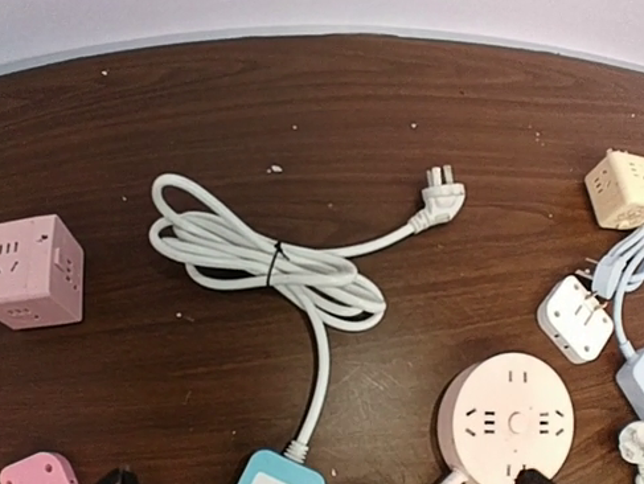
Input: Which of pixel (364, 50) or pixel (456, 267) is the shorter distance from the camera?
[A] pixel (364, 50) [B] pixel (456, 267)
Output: B
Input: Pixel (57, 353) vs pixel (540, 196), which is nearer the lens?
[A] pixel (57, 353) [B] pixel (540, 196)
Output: A
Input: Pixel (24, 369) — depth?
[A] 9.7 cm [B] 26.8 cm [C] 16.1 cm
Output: B
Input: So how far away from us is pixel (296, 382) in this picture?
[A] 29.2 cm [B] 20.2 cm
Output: A
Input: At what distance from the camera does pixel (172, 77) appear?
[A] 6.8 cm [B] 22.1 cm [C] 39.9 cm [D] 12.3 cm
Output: C
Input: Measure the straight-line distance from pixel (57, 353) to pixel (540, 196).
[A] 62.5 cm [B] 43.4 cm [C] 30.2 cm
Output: B
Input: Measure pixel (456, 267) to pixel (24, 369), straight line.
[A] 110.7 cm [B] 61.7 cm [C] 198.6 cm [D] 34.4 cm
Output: D
